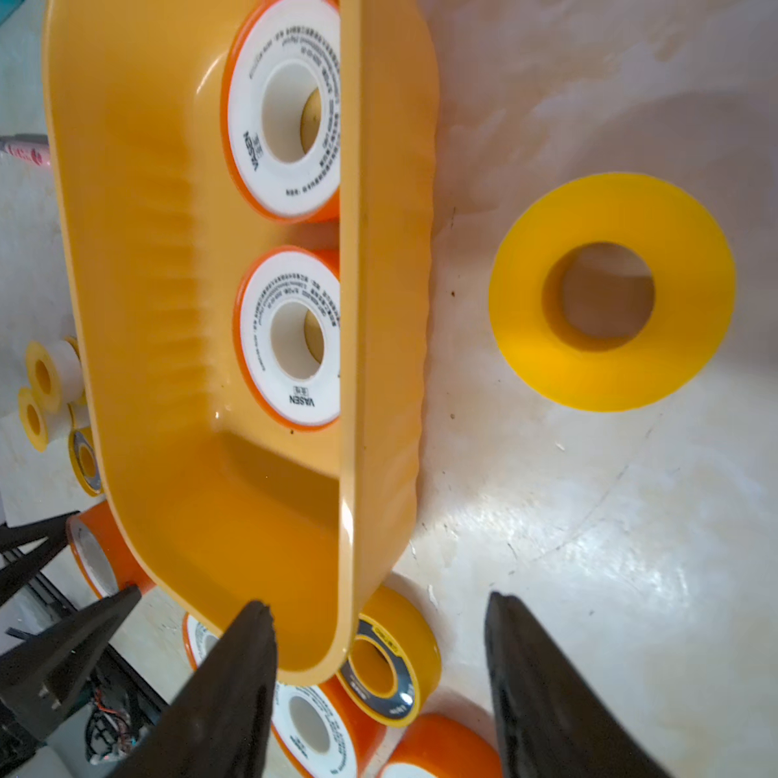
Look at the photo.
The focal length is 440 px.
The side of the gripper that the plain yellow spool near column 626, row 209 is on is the right.
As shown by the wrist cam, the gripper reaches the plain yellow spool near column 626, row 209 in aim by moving up.
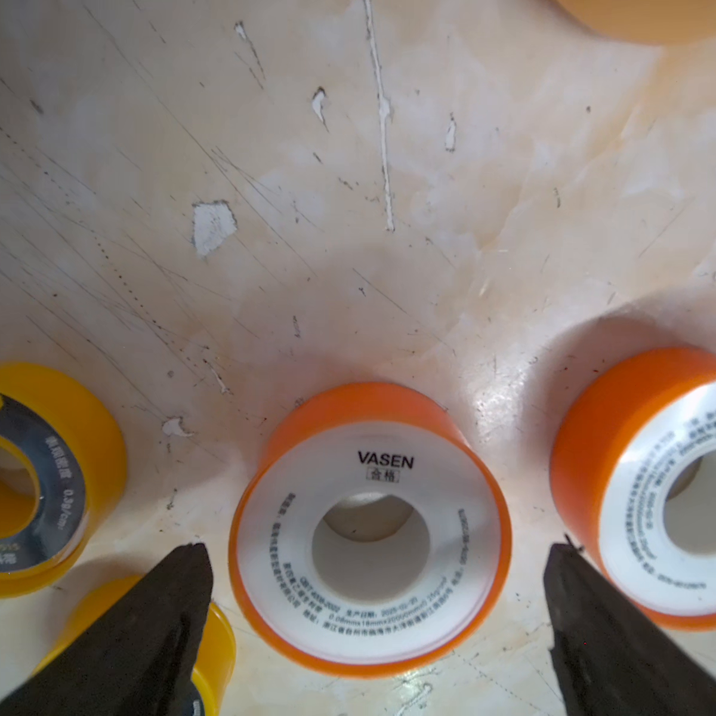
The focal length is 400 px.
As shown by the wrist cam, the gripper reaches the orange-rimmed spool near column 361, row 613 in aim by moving down.
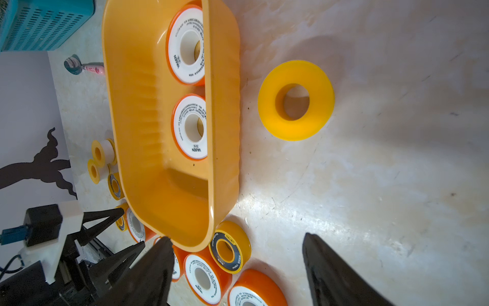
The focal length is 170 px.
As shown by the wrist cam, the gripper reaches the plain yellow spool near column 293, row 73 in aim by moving up.
